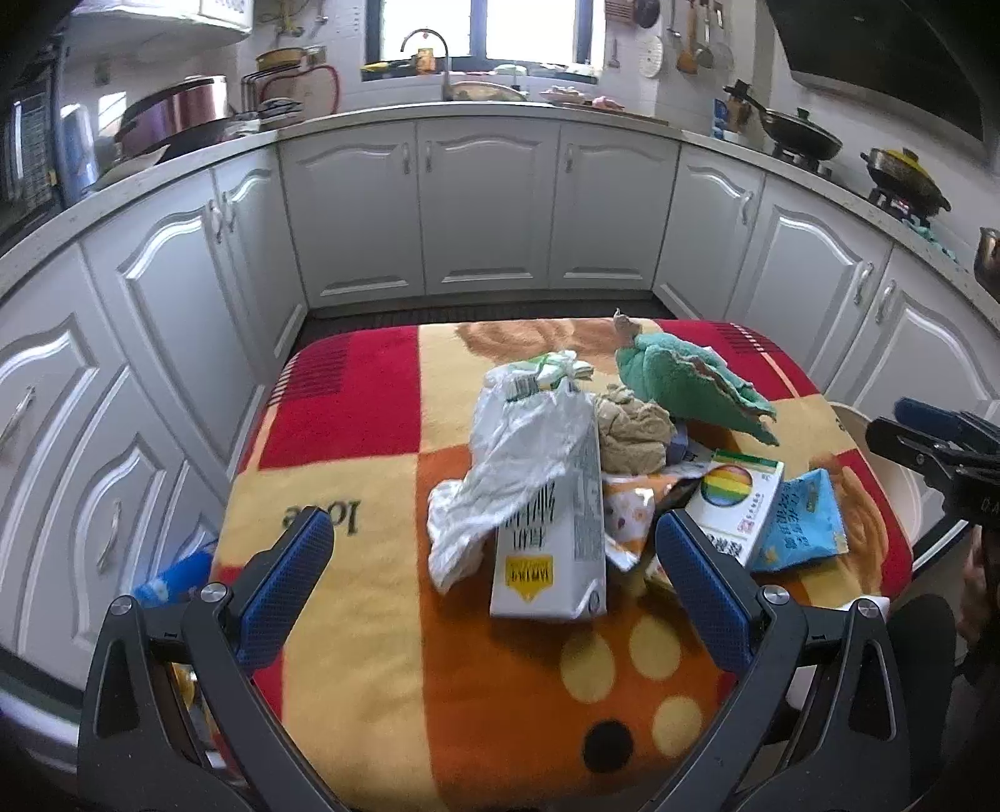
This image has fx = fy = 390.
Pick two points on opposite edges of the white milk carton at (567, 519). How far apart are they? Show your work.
Actual span ~ 4.6 cm
Opposite edges: (507, 519), (603, 519)
Apparent span = 603 - 507 = 96 px
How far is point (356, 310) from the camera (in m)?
1.35
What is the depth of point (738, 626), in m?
0.06
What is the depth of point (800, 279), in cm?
71.2
